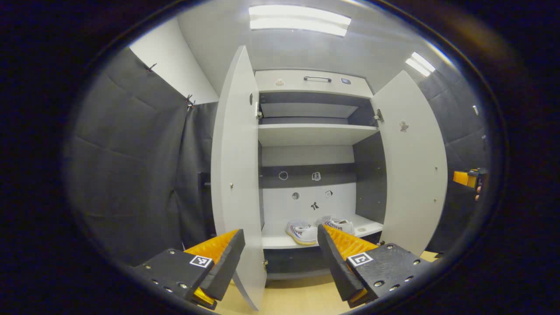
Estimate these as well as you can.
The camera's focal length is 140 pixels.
Prompt: Is the spot at pixel (240, 147) nearer than 11 cm to the camera or not?
Response: no

Prompt: which one is more distant the spot at pixel (194, 133) or the spot at pixel (265, 140)
Response: the spot at pixel (194, 133)

Prompt: camera to the spot at pixel (198, 67) distance pls
(Unit: cm)
Response: 162.0 cm

Prompt: Is the spot at pixel (390, 98) farther from the camera than the spot at pixel (209, 68)?
Response: no

Prompt: Give the depth of the spot at pixel (185, 211) relative to the camera. (Unit: cm)
Response: 78.4 cm

Prompt: So how far is the spot at pixel (390, 98) from the spot at pixel (240, 147)? (Unit: cm)
Response: 53.7 cm

Prompt: In the actual world, the spot at pixel (185, 211) is how far from the spot at pixel (265, 140)? (Unit: cm)
Response: 83.8 cm

